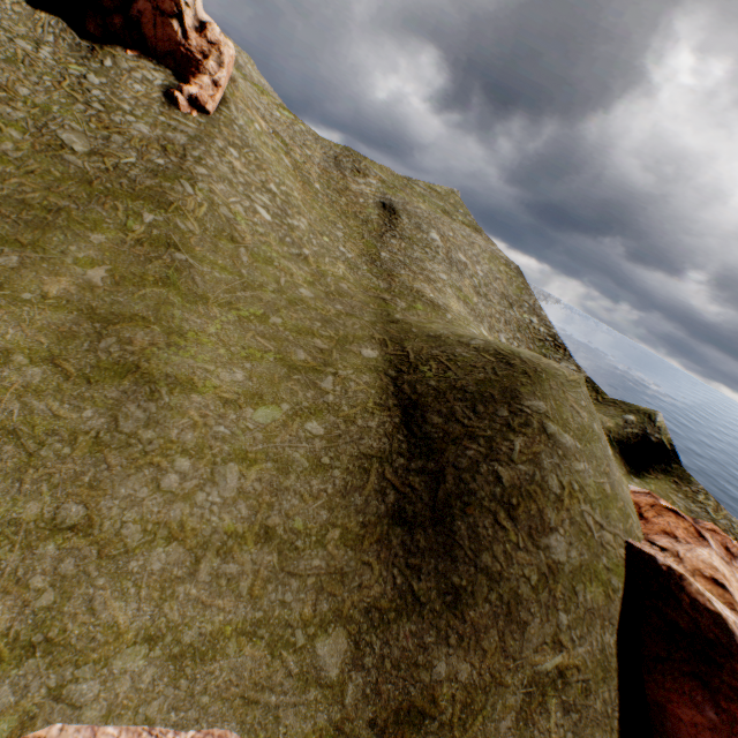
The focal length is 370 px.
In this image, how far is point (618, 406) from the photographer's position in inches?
1528

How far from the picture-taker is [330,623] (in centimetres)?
1398

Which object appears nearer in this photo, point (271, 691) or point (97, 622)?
point (97, 622)

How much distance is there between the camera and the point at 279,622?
1343cm

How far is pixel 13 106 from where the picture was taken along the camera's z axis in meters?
22.3

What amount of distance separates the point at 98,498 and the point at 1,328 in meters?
8.16

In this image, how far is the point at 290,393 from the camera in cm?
1942

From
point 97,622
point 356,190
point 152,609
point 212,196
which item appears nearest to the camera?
point 97,622

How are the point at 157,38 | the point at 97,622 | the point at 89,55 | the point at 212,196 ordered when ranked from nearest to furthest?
the point at 97,622, the point at 212,196, the point at 89,55, the point at 157,38

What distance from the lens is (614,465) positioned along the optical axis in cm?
2292

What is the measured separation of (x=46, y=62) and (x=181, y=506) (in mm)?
32501

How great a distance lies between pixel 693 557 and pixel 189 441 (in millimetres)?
26235

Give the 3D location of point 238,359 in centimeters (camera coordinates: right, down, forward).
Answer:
(-682, -51, 1922)

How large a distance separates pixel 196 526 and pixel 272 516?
2896 mm

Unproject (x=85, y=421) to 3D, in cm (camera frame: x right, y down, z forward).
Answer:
(-1089, 202, 1420)

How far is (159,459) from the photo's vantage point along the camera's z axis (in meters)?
14.6

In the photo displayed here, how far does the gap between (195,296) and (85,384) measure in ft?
24.4

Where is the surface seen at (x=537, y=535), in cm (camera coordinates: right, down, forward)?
(781, 770, 1706)

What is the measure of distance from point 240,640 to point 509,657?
1042cm

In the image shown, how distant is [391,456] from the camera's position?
18344mm

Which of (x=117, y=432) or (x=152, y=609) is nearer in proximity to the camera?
(x=152, y=609)

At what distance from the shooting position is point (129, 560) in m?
12.4

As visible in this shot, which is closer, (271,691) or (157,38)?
(271,691)
